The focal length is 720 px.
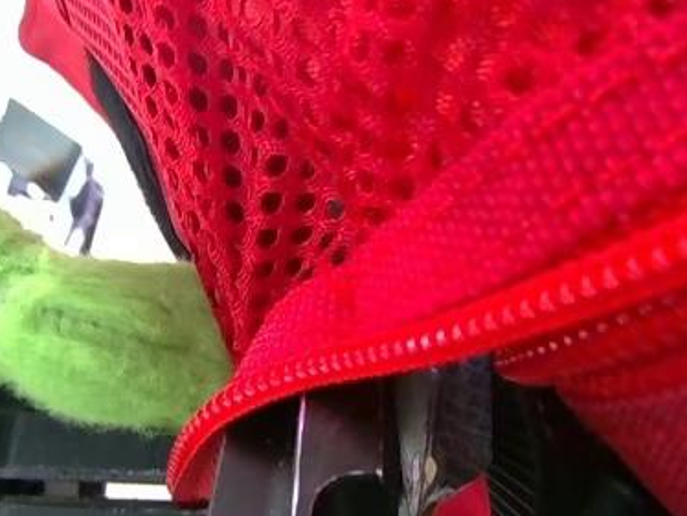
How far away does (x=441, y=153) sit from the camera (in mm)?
70

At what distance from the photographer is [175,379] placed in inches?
3.74

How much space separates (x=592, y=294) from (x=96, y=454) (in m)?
0.083

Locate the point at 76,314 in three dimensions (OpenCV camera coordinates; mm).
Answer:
(-34, 7, 92)

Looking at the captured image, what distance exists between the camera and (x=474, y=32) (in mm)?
63

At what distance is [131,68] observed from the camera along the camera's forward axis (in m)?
0.100

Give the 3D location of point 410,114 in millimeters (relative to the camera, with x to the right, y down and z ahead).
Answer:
(7, -15, 72)

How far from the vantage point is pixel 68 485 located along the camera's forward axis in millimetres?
113

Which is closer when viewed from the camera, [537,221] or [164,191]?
[537,221]

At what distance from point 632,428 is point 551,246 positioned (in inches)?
0.68

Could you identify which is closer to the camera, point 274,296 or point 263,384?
point 263,384

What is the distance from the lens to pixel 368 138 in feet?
0.259

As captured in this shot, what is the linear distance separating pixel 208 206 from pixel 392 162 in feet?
0.095

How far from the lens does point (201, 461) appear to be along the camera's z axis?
76 mm

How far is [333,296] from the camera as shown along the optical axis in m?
0.066

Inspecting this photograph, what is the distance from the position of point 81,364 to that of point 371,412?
0.046 m

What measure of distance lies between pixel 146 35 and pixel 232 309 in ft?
0.128

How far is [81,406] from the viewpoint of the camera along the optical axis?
9.3cm

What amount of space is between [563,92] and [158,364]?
6.3 cm

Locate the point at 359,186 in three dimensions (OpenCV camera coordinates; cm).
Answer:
(0.2, -0.9, 8.4)

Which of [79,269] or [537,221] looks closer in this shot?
[537,221]
